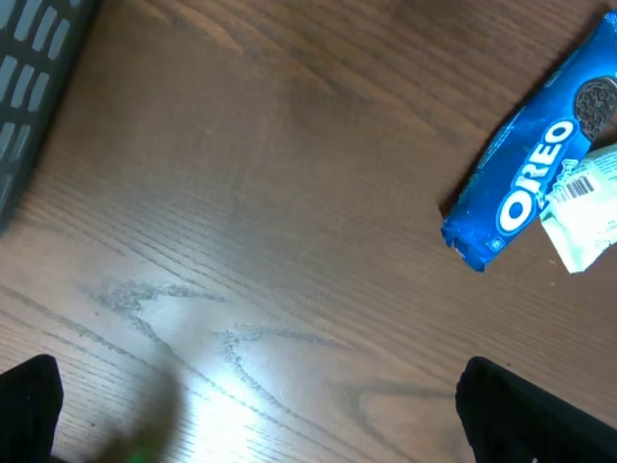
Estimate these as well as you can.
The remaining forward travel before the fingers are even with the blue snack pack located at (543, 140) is 0.222 metres.
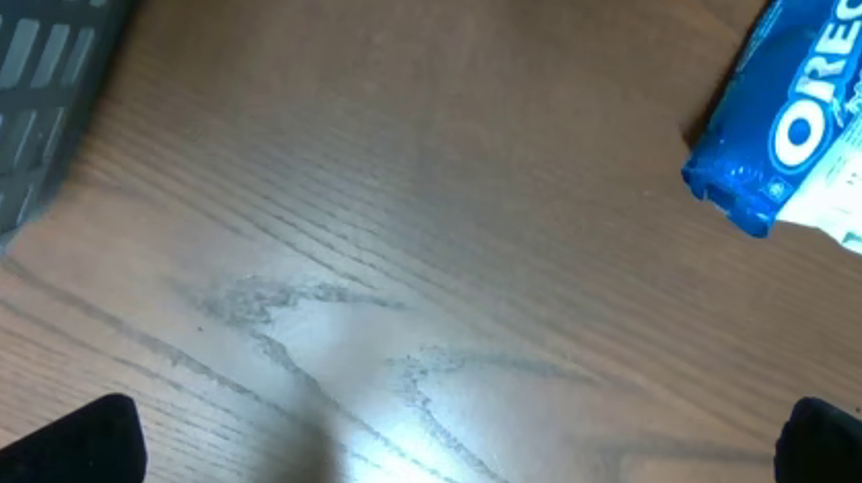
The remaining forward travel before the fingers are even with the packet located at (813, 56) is 0.218 metres.
